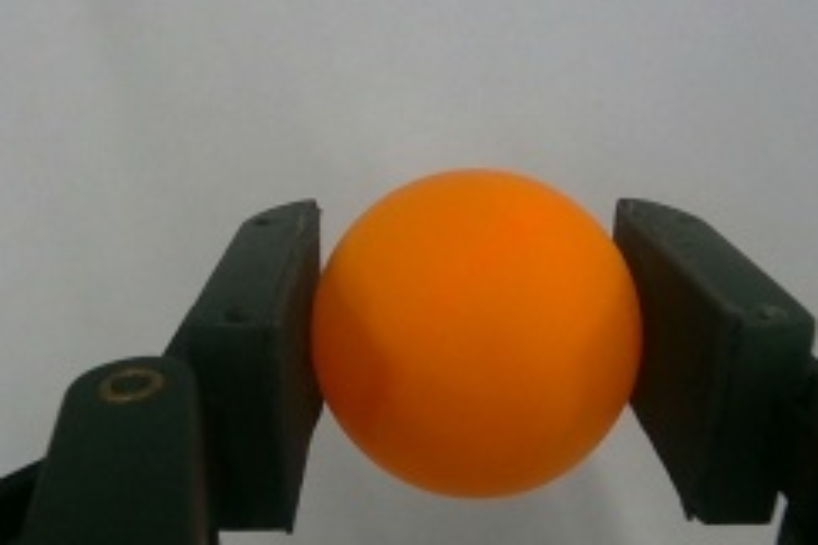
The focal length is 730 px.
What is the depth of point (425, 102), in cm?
17.5
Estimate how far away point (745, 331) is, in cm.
7.4
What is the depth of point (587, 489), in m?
0.151
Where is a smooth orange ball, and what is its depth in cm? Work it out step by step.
Location: (472, 301)
Edges: (314, 334), (637, 334)
Span in the image = 637 − 314 = 323 px
True span ≈ 4.1 cm
Distance = focal length × true span / span in the image = 730 × 4.1 / 323 = 9.3 cm
